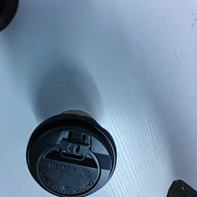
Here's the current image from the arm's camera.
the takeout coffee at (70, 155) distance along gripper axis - 8 centimetres
